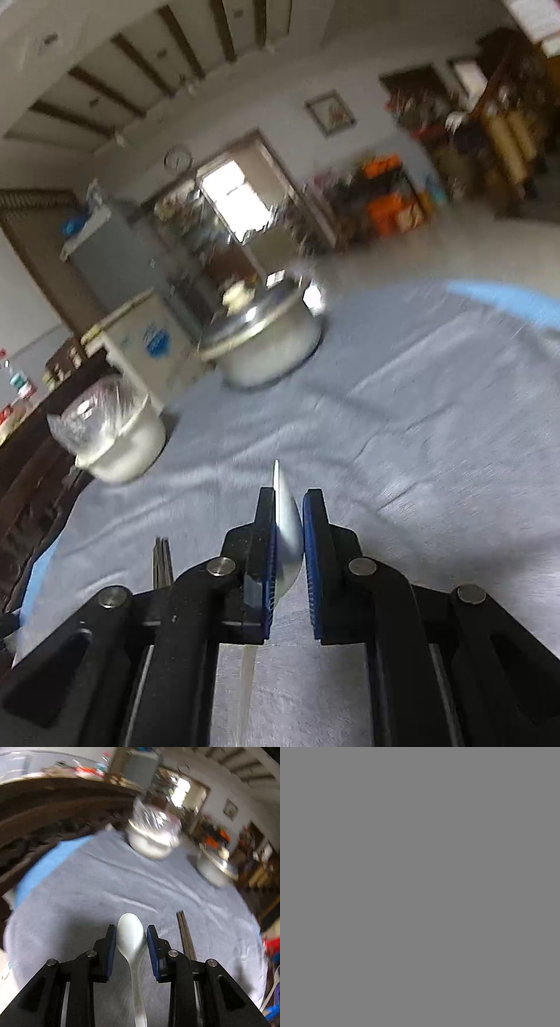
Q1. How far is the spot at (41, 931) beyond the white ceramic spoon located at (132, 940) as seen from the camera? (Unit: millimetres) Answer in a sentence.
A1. The spot at (41, 931) is 48 millimeters farther back.

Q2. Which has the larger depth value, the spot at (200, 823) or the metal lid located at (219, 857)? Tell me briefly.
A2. Looks like the spot at (200, 823).

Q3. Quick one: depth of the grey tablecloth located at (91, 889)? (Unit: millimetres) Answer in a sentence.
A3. I'd estimate 241 millimeters.

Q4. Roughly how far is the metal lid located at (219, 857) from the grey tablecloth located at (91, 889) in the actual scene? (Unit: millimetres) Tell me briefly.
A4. About 456 millimeters, straight-line.

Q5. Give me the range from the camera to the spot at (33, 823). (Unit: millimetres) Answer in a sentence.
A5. It's 175 millimeters away.

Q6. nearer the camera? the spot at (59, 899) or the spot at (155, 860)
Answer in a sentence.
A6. That would be the spot at (59, 899).

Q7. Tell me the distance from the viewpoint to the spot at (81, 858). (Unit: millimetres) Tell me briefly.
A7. Maybe 294 millimeters.

